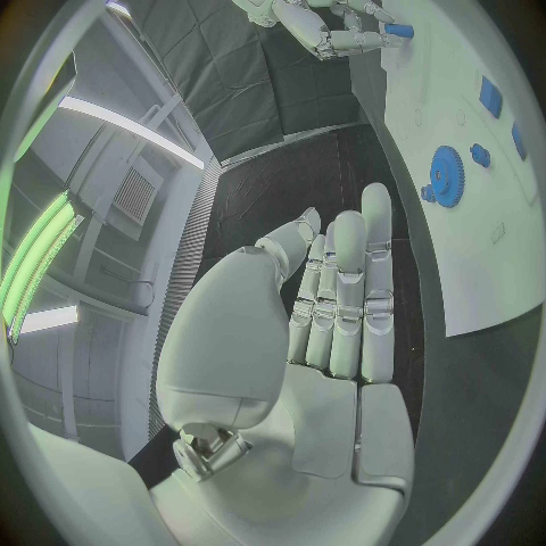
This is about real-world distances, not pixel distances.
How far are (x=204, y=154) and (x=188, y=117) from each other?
1004 millimetres

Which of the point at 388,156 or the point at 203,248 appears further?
the point at 203,248

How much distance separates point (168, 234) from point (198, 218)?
19.20 inches

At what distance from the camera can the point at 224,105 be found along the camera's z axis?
34.09 inches

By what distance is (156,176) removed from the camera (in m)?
1.548

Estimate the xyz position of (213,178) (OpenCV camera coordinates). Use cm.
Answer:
(-67.1, -82.5, 145.9)

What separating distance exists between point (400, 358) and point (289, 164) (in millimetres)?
1137

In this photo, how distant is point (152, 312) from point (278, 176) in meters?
1.454

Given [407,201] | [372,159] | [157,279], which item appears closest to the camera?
[407,201]

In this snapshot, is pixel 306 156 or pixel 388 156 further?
pixel 306 156

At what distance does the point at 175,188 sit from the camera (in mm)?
1793

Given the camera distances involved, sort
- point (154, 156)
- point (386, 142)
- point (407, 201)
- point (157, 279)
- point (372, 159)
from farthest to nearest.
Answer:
point (154, 156), point (157, 279), point (372, 159), point (386, 142), point (407, 201)

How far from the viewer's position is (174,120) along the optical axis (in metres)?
1.847

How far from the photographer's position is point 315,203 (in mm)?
820

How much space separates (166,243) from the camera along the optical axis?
141.1 cm

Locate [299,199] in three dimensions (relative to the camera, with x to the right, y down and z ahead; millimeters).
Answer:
(143, -357, 878)

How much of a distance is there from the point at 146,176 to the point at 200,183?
0.814 m

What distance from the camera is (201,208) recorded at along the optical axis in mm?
1334

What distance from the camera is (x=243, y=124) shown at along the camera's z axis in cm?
101.4

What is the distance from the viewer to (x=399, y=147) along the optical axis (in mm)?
203

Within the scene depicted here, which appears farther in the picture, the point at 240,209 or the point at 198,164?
the point at 198,164

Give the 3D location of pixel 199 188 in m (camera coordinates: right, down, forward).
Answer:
(-0.859, -0.775, 1.518)

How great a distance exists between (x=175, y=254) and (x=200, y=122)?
3.182 ft
